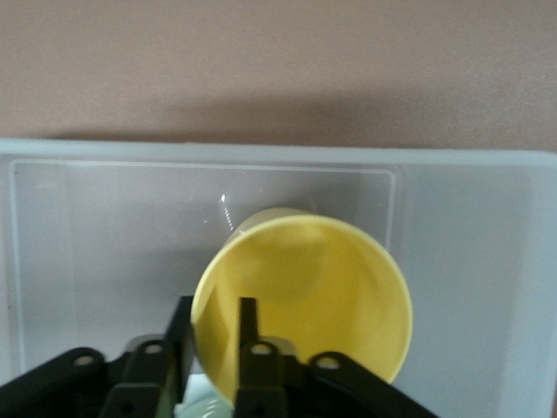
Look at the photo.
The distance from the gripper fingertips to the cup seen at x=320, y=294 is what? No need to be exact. 64 millimeters
